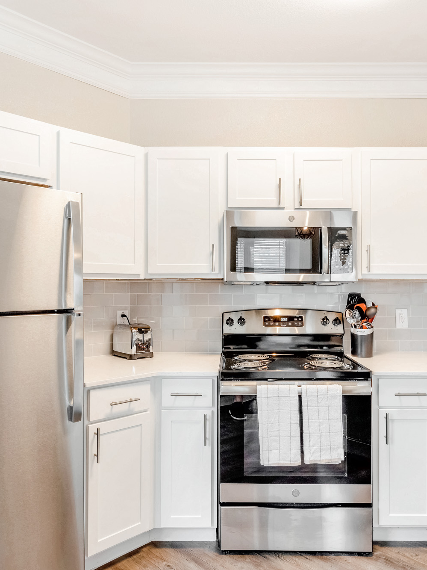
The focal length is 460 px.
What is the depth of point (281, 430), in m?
2.234
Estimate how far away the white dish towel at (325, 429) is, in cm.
223.6
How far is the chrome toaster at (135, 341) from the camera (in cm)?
267.0
